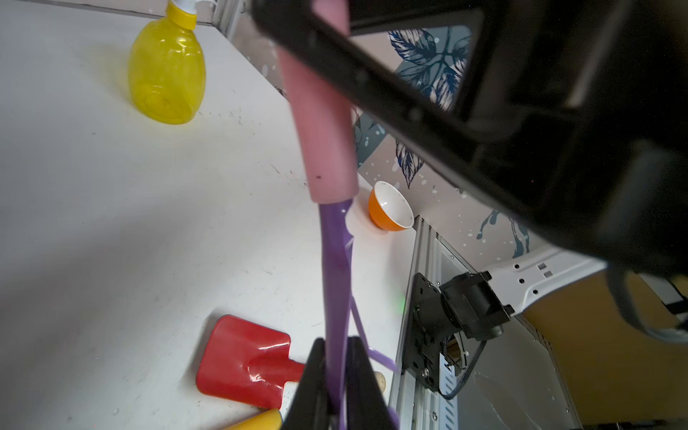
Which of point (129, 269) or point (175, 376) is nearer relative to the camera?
point (175, 376)

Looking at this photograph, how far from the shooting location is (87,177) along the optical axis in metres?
0.258

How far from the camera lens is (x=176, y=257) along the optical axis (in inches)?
10.52

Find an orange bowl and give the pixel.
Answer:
[391,210]

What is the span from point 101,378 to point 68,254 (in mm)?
107

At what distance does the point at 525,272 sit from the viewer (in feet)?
1.044

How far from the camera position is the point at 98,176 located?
0.866 feet

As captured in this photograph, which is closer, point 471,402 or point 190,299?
point 190,299

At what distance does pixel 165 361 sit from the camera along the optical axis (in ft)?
0.708

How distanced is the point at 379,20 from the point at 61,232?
0.314 metres

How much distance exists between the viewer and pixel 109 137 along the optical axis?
11.62 inches

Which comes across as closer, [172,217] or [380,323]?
[172,217]

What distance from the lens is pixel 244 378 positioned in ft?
0.777

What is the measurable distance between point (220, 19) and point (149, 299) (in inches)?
27.53

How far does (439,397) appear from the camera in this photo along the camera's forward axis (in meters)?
0.376

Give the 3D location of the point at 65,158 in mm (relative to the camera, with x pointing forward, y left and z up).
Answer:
(255, 290, 51)

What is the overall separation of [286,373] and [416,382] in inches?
8.62

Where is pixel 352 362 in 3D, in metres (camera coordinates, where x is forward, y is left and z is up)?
(0.078, -0.004, -0.046)
